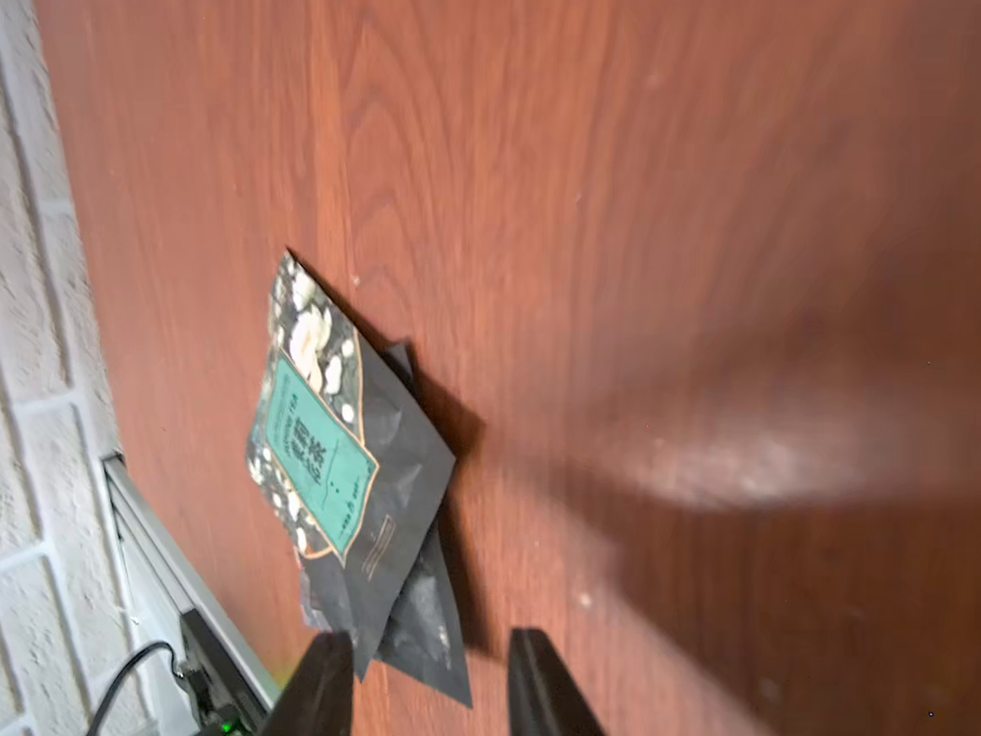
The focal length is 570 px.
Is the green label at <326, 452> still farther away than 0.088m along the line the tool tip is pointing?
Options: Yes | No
No
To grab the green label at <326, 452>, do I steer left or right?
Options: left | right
left
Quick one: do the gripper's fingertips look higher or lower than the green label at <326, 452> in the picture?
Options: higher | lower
lower
